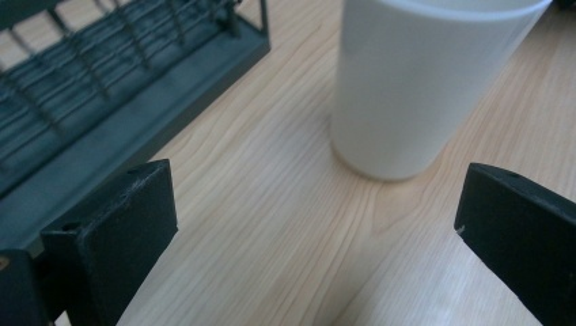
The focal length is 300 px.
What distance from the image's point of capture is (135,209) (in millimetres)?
69

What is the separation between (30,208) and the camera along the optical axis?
151 mm

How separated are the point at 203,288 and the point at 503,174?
0.133 m

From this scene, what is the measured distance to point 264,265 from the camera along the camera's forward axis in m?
0.150

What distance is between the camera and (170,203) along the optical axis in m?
0.084

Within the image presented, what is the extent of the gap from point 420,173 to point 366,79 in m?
0.083

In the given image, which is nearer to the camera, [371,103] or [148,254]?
[148,254]

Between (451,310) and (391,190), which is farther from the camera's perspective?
(391,190)

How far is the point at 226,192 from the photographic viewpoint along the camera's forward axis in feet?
0.573

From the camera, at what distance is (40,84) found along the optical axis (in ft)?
0.604

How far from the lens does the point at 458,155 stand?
186 mm

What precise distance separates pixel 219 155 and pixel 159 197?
11.1 cm

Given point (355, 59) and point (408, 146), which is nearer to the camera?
point (355, 59)

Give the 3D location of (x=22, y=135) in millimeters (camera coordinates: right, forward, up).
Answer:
(-149, 164, 16)

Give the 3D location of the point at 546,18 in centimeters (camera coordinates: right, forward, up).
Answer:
(23.5, 26.6, 13.2)

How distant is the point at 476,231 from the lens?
0.084 m

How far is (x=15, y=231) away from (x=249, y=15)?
0.241m

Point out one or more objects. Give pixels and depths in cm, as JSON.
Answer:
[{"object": "basket", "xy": [102, 102], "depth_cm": 18.3}, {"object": "cup", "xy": [420, 82], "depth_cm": 11.2}]
